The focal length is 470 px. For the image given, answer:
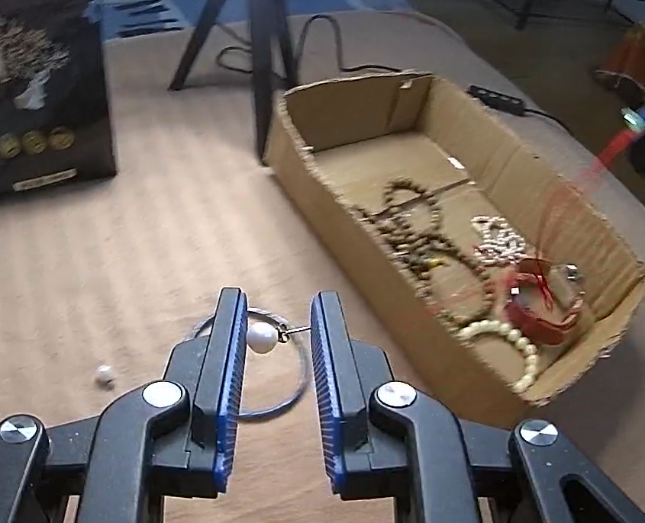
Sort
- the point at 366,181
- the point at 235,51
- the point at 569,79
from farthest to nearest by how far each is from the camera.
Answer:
the point at 569,79
the point at 235,51
the point at 366,181

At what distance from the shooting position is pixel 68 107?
26.2cm

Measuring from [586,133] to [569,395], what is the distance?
3.879 ft

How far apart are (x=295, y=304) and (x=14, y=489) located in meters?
0.236

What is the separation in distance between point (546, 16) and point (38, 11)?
227.1 centimetres

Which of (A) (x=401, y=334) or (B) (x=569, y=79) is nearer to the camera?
(A) (x=401, y=334)

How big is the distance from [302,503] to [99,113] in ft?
0.874

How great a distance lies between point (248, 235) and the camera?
1.029 ft

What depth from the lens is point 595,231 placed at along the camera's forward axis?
1.010ft

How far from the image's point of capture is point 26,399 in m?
0.210

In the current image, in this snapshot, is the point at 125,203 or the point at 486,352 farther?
the point at 125,203

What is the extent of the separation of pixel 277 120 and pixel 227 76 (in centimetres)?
16.6

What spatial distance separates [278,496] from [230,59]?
409 millimetres

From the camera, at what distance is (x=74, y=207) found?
295 mm

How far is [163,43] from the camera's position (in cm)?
44.9

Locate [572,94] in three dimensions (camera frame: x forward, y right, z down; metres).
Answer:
(1.335, 0.848, -0.516)

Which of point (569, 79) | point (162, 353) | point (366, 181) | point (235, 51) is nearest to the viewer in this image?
point (162, 353)

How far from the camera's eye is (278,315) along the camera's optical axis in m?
0.279

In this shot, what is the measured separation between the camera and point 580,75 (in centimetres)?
145.7

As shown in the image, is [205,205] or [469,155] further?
[469,155]

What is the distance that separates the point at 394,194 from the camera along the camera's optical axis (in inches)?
13.87

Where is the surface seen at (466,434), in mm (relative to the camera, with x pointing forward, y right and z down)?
(79, 26, 32)

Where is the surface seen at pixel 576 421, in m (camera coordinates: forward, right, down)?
(0.267, 0.169, 0.112)
